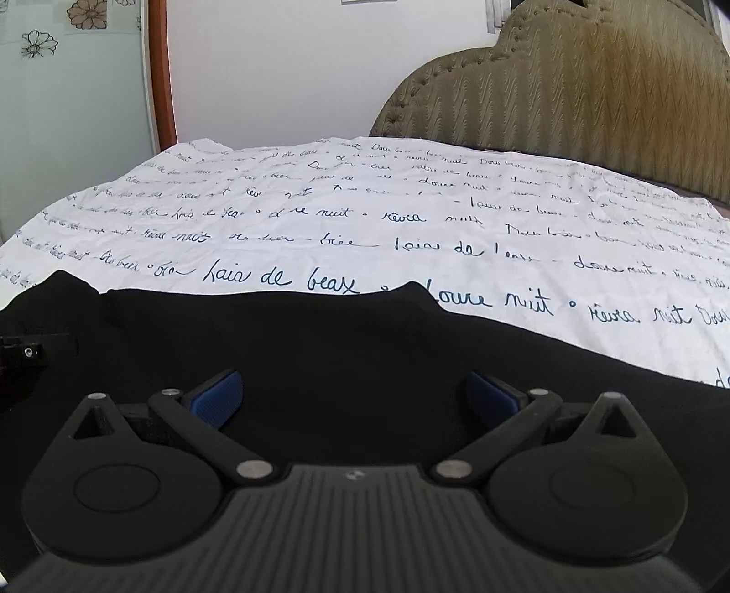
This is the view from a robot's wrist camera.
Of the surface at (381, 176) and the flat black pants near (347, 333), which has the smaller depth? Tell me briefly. the flat black pants near (347, 333)
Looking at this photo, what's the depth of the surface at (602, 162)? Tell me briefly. The depth is 811 millimeters.
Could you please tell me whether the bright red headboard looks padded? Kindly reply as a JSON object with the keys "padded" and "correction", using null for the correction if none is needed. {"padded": true, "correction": "The headboard is olive-brown, not bright red."}
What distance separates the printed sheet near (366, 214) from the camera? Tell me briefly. I'd say 324 millimeters.
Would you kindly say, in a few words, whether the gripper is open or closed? It is open.
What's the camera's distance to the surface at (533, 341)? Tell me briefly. It's 143 millimeters away.
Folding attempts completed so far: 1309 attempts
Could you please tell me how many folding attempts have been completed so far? So far, 1309 folding attempts have been completed.
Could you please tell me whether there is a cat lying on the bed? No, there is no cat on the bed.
